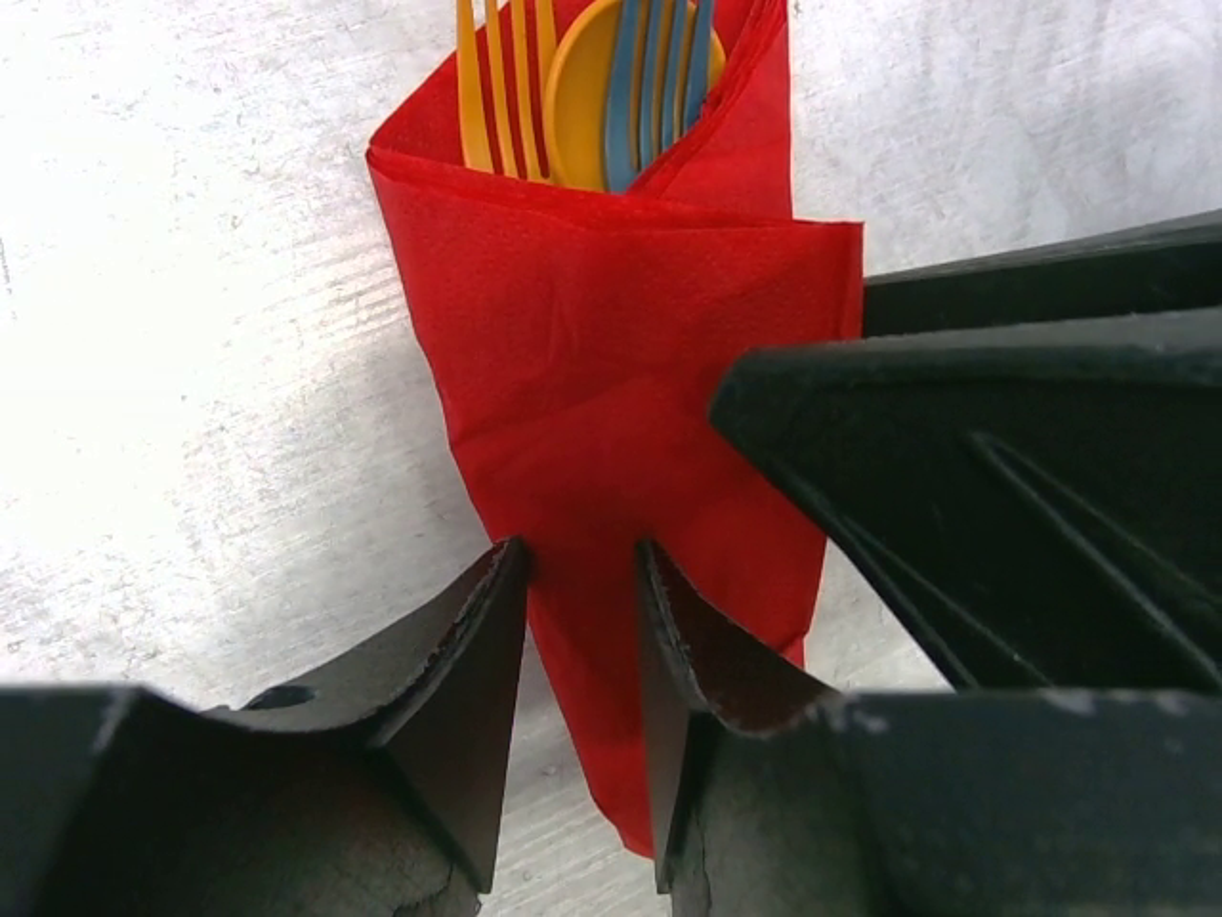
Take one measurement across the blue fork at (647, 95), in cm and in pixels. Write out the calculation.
True size ≈ 1.9 cm
Edges: (608, 92), (701, 99)
Size in pixels = √((701 - 608)² + (99 - 92)²) = 93 px
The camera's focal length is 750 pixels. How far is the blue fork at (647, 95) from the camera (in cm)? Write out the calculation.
Depth = focal length × true size / size in pixels = 750 × 1.9 / 93 = 15.3 cm
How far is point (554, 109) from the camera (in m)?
0.144
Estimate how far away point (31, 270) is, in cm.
13.6
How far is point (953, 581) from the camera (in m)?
0.098
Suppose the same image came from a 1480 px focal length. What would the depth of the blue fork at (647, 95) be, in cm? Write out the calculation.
Depth = focal length × true size / size in pixels = 1480 × 1.9 / 93 = 30.2 cm
